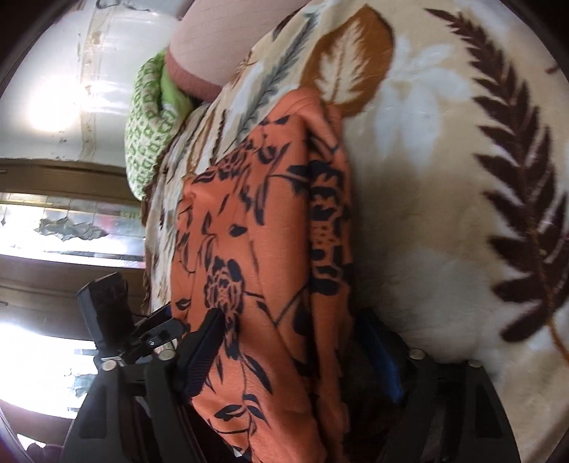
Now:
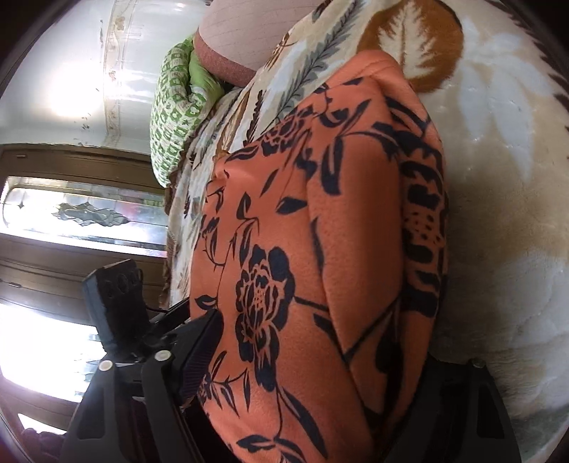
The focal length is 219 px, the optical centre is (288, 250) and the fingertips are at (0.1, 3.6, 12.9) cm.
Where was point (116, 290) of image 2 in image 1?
[106, 299]
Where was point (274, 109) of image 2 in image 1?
[234, 130]
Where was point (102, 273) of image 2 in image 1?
[94, 286]
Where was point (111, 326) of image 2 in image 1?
[102, 329]
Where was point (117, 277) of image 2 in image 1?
[106, 288]
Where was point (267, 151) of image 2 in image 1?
[222, 176]
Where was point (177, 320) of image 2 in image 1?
[157, 322]
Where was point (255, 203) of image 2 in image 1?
[214, 221]
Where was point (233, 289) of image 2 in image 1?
[202, 291]
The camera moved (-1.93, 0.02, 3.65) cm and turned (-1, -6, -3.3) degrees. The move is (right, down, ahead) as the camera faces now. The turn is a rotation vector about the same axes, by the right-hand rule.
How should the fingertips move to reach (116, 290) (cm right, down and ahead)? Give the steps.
Same point in image 1: (106, 299)
Lens distortion: too large to triangulate
Depth by eye ≈ 17.2 cm
Right of the camera ≈ -17.8 cm
Down from the camera ≈ 4.1 cm
Offset = (right, down, depth) - fingertips = (-17.8, 4.1, 17.2) - (0.1, 3.6, 12.9) = (-17.9, 0.5, 4.3) cm
Would closing now pinch that exact spot? no
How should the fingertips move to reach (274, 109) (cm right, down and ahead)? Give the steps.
Same point in image 1: (234, 130)
Lens distortion: too large to triangulate
Depth by eye ≈ 23.2 cm
Right of the camera ≈ -1.8 cm
Down from the camera ≈ -17.7 cm
Offset = (right, down, depth) - fingertips = (-1.8, -17.7, 23.2) - (0.1, 3.6, 12.9) = (-1.9, -21.3, 10.3) cm
Would closing now pinch that exact spot? no
